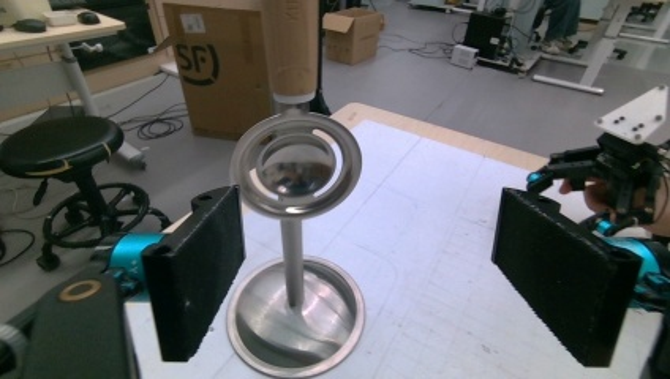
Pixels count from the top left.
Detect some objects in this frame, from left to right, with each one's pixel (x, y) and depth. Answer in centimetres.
1. black computer mouse: [27, 26]; 113.6 cm
2. white power box: [54, 18]; 118.8 cm
3. black round stool: [67, 150]; 93.5 cm
4. black computer mouse: [87, 18]; 123.3 cm
5. large cardboard box: [218, 52]; 154.6 cm
6. metal bowl: [277, 338]; 33.8 cm
7. small cardboard box: [351, 33]; 275.0 cm
8. white power box: [462, 56]; 296.7 cm
9. black computer tower: [484, 32]; 290.4 cm

